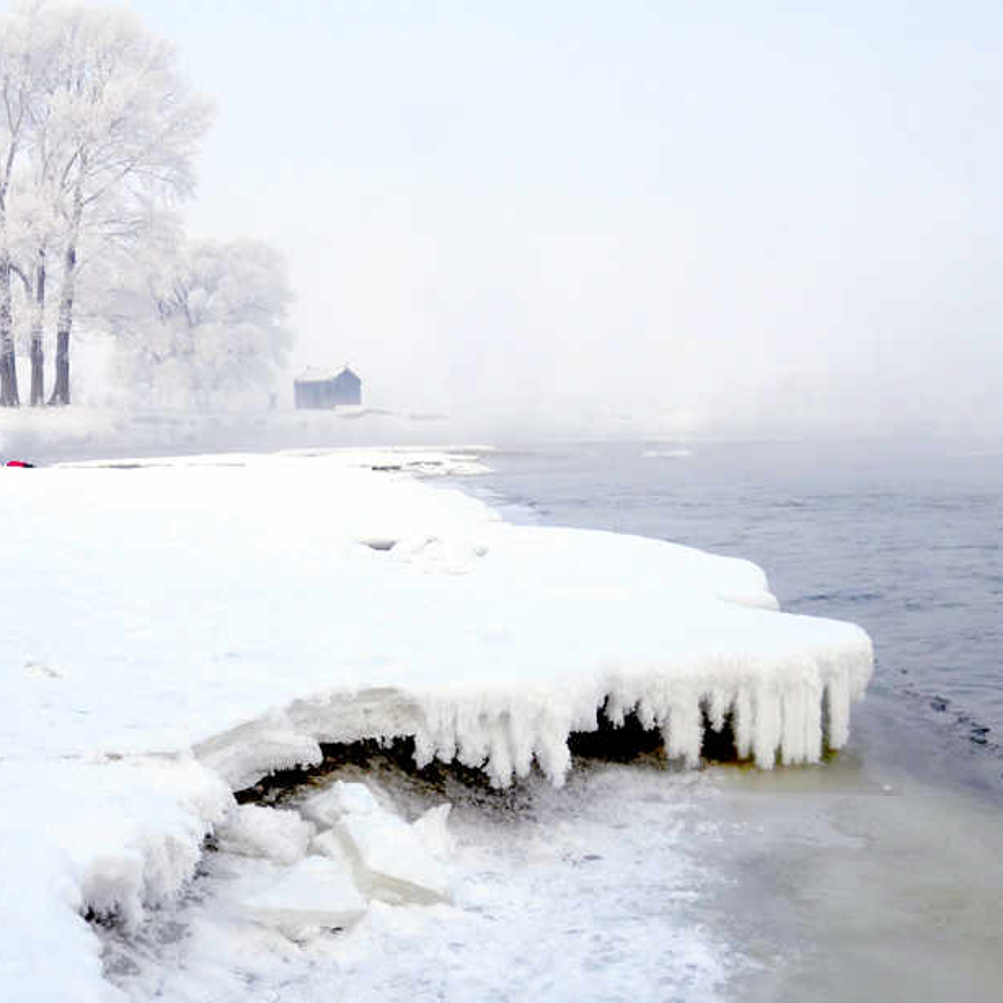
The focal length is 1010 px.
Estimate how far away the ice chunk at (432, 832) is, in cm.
475.0
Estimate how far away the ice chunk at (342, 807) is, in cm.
477.0
